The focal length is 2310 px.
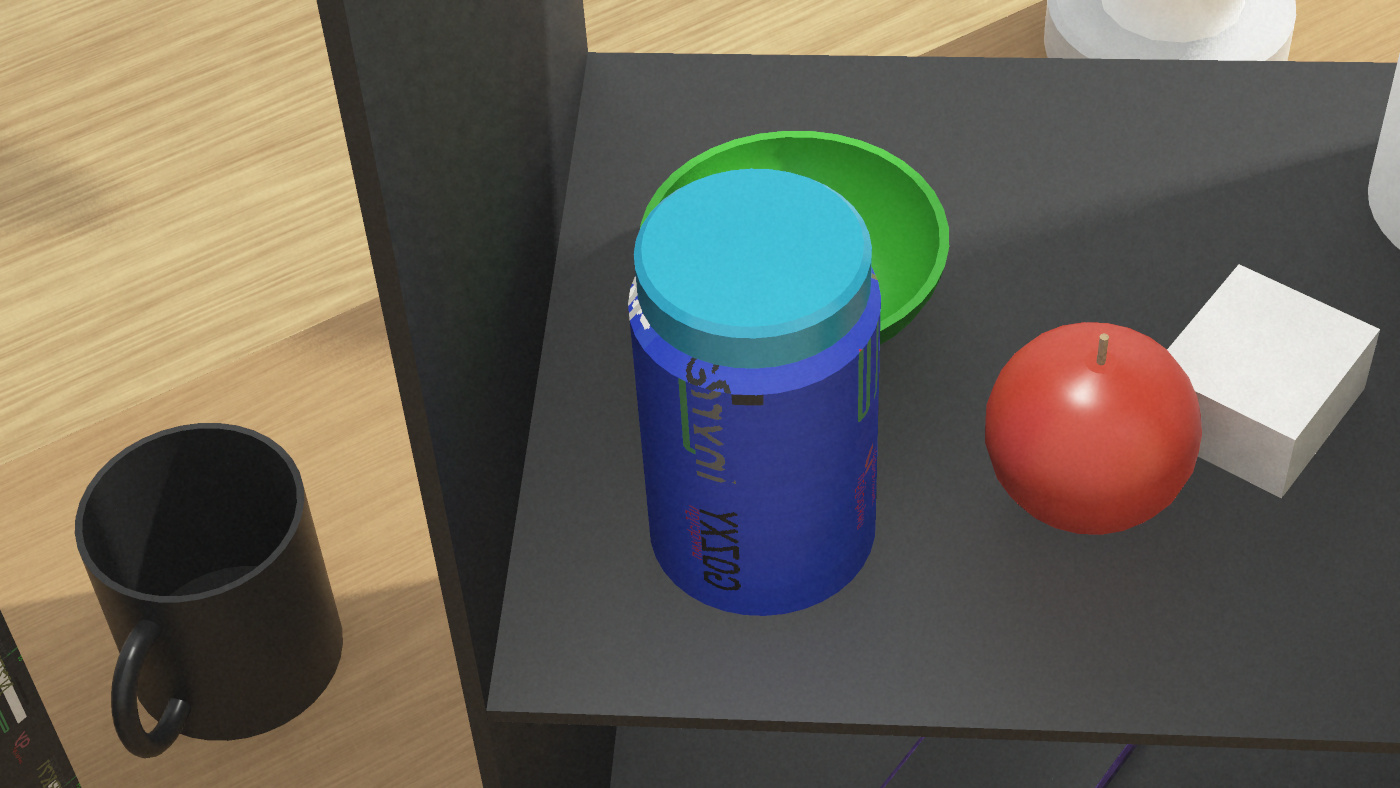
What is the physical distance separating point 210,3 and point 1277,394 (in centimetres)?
181.3

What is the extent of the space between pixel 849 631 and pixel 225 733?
406 millimetres

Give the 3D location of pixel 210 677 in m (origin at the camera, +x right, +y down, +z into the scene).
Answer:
(-0.198, 0.115, 0.935)

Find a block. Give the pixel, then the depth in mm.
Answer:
[1271, 376], 667 mm

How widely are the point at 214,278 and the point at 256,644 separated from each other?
117.0 cm

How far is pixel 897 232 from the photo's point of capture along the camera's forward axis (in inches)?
28.84

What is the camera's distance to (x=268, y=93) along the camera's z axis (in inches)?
87.20

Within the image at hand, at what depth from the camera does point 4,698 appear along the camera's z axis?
0.850m

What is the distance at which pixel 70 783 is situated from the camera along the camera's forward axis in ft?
2.974

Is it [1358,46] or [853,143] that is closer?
[853,143]

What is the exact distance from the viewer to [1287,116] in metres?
0.778

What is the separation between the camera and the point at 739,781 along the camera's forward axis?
940 millimetres

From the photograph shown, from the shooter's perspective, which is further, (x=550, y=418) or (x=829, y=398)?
(x=550, y=418)

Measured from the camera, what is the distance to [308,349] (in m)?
1.115

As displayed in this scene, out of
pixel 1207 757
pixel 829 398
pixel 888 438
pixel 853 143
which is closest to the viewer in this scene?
pixel 829 398

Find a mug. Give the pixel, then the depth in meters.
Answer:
[196, 542], 1.006 meters

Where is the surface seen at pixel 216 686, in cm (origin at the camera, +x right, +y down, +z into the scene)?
(-19.6, 11.9, 94.0)

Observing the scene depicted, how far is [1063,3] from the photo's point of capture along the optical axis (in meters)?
1.208

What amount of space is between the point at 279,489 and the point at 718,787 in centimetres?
22.1
